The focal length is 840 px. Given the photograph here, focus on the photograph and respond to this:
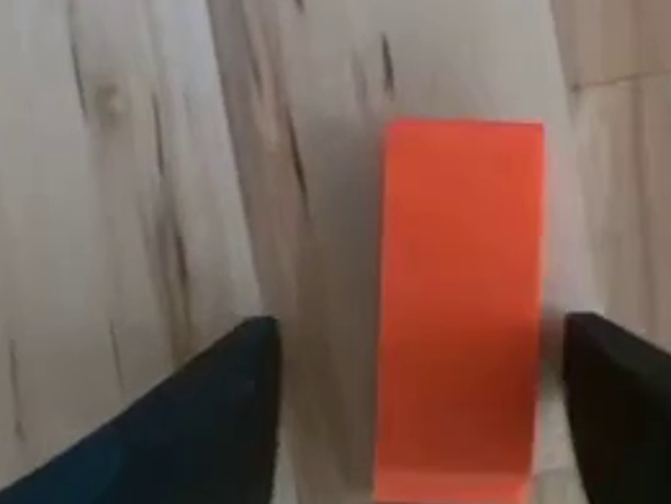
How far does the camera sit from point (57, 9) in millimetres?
98

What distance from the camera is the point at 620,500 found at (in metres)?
0.089

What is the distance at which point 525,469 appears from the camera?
0.093 metres

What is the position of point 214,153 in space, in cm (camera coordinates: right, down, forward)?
(-1.4, -1.2, 10.0)

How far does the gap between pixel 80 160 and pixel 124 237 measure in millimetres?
11

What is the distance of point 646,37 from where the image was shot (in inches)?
3.89

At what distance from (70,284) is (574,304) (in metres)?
0.062

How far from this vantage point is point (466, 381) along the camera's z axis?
0.091m

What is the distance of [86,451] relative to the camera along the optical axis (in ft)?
0.228

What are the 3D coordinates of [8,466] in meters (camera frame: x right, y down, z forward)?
(-0.040, 0.026, 0.105)

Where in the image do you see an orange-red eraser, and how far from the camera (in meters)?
(456, 309), 0.090 meters

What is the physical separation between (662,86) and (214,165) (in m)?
0.055

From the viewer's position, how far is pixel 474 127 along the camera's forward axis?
0.288 feet

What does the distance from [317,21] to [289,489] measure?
5.8 centimetres

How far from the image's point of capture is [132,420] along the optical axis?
0.076 metres
